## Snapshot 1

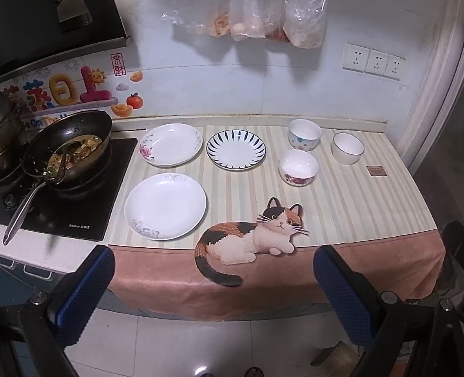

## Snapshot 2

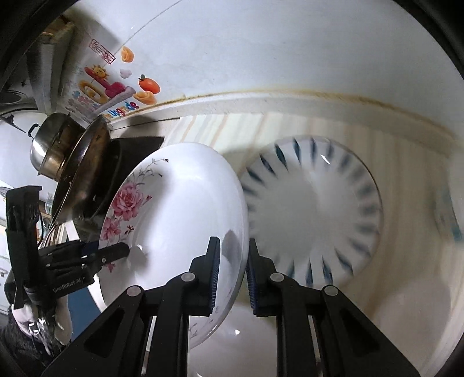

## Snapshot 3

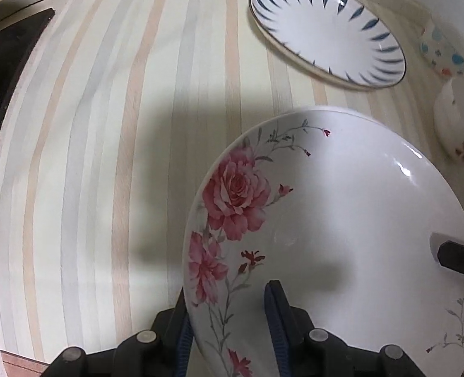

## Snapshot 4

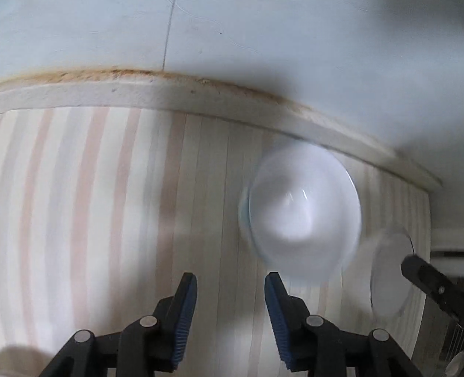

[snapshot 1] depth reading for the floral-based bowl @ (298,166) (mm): 702
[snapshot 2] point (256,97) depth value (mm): 249
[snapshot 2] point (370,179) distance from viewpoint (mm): 171
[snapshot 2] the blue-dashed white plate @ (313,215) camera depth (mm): 195
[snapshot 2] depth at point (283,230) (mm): 205
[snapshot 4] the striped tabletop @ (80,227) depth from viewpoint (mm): 161
